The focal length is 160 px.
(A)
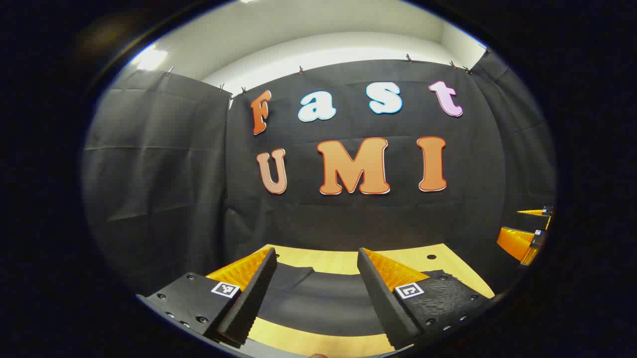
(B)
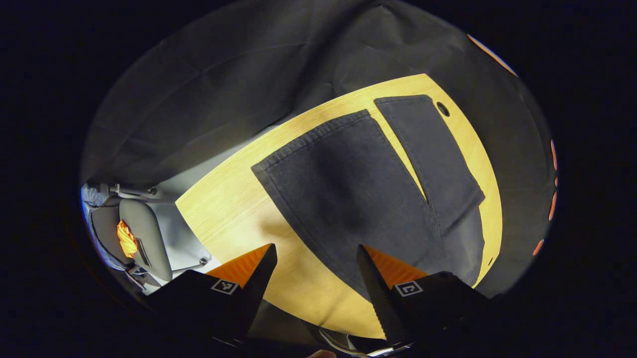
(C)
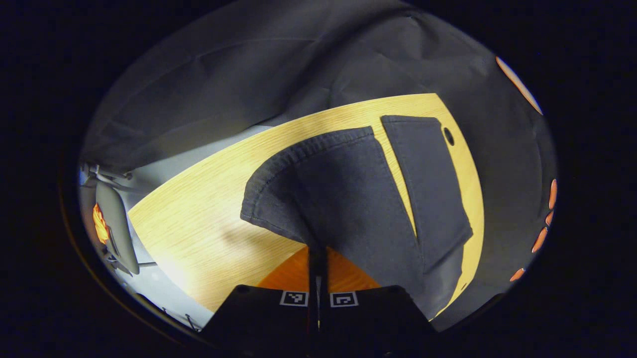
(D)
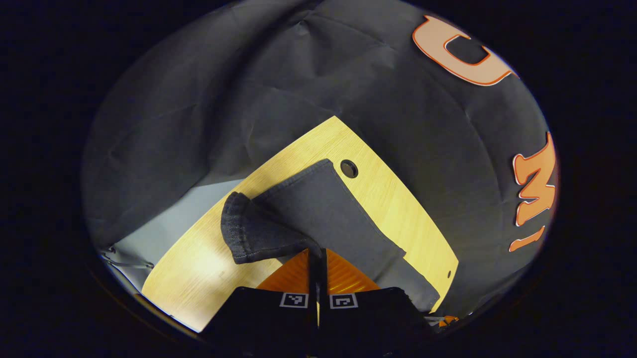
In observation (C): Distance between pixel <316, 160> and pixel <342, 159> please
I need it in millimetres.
about 31 mm

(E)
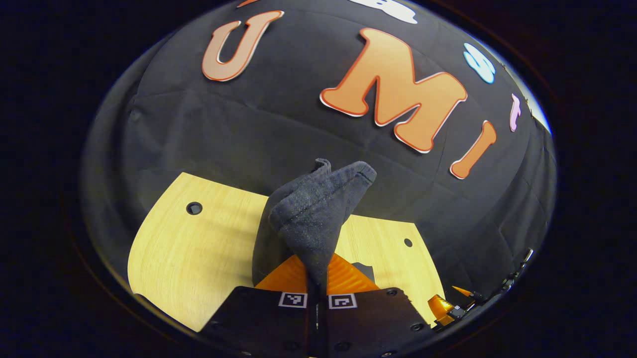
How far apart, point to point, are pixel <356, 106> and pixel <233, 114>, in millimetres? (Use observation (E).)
about 323 mm

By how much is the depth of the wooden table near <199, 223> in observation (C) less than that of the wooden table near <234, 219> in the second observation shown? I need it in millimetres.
66 mm

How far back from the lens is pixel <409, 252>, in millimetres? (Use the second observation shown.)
about 227 mm

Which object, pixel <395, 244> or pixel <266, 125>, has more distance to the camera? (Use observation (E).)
pixel <395, 244>

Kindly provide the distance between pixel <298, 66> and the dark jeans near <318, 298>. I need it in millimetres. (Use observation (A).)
about 1628 mm

